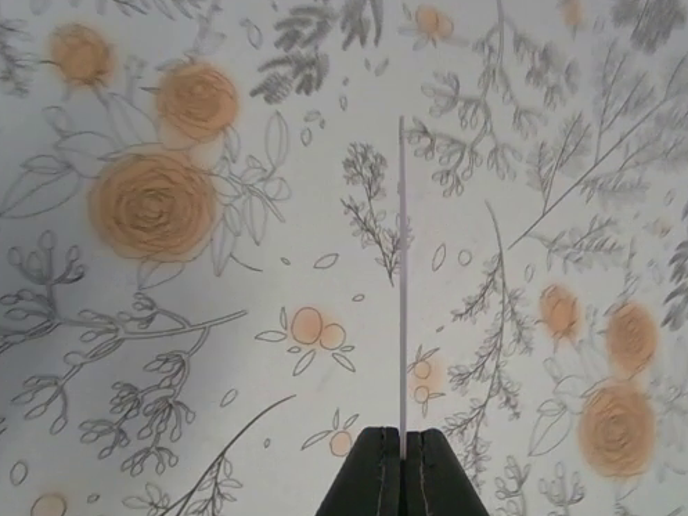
Range to the surface at column 526, row 357?
[a] 71.9 centimeters
[b] 125.2 centimeters
[c] 23.7 centimeters
[d] 41.3 centimeters
c
For the surface at column 90, row 233 and the surface at column 451, row 237, which is farther from the camera?
[a] the surface at column 451, row 237
[b] the surface at column 90, row 233
a
Please identify which of the surface at column 429, row 245 and the surface at column 54, row 461 is nearest the camera.
[a] the surface at column 429, row 245
[b] the surface at column 54, row 461
b
The surface at column 533, row 346 — depth?
[a] 23.9 centimeters
[b] 11.2 centimeters
a
For the log: distance between the surface at column 451, row 237 and the surface at column 212, row 14?
[a] 30.2 centimeters
[b] 19.2 centimeters
[c] 12.3 centimeters
c
